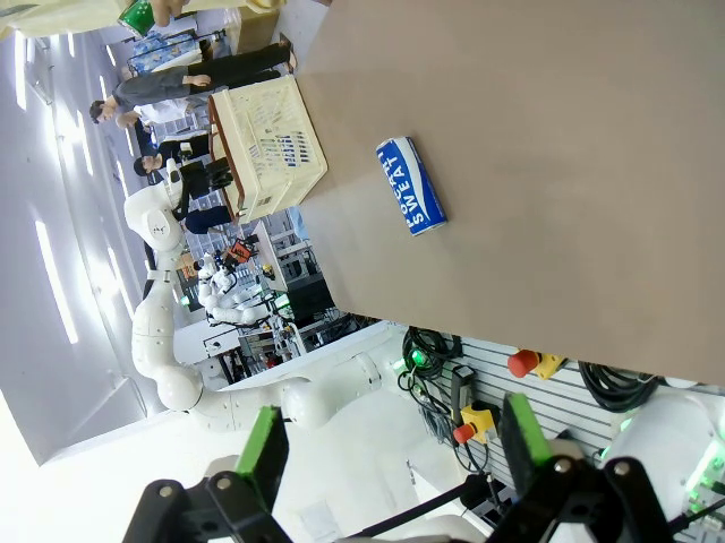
Q: How far is the point at <359, 467> from where the picture was taken?
A: The point at <359, 467> has a depth from the camera of 181 cm.
Q: camera to the point at <306, 34> distance pls
A: The distance from the camera to the point at <306, 34> comes out to 232 cm.
Q: What's the distance between the point at <22, 290> and the point at <359, 467>?
A: The straight-line distance between the point at <22, 290> and the point at <359, 467> is 215 cm.
Q: Tell me the distance between the camera and the point at <691, 166>.
A: The range from the camera to the point at <691, 166> is 22 cm.
